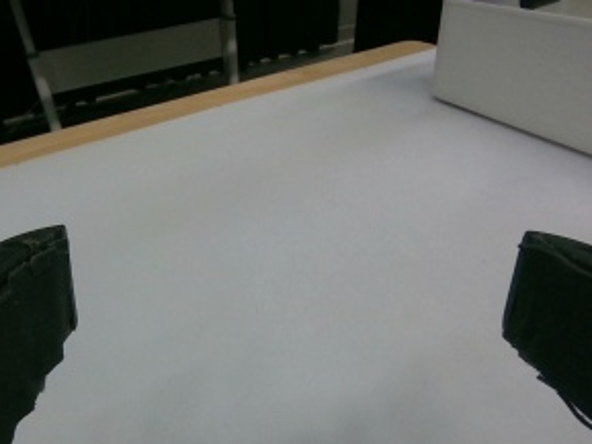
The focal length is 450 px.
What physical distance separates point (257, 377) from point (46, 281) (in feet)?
0.470

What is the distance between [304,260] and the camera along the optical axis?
0.267 m

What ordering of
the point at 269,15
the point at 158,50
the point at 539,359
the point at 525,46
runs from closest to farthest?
the point at 539,359
the point at 525,46
the point at 158,50
the point at 269,15

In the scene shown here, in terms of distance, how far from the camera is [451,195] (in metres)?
0.328

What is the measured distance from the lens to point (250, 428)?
182mm

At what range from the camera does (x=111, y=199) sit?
315mm

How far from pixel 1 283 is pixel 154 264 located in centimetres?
20.1

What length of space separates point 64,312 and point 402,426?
15.3 centimetres

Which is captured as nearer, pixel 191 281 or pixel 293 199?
pixel 191 281

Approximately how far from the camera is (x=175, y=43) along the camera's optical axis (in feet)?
5.603

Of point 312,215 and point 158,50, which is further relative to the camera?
point 158,50

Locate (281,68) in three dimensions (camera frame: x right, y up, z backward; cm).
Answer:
(-8.3, 83.4, -243.6)

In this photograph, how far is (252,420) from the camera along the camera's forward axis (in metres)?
0.184

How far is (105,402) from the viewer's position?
7.36 inches

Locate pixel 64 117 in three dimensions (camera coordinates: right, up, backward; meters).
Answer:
(-1.026, 0.465, -1.880)

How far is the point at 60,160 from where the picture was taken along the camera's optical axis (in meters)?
0.362

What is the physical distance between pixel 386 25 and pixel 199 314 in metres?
1.436

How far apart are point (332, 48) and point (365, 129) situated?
2508mm

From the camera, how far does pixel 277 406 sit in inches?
7.49

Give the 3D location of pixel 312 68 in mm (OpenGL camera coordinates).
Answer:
(21, 207, -609)

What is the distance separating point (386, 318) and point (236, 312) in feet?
0.253

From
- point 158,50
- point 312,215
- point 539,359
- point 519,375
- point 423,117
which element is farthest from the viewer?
point 158,50
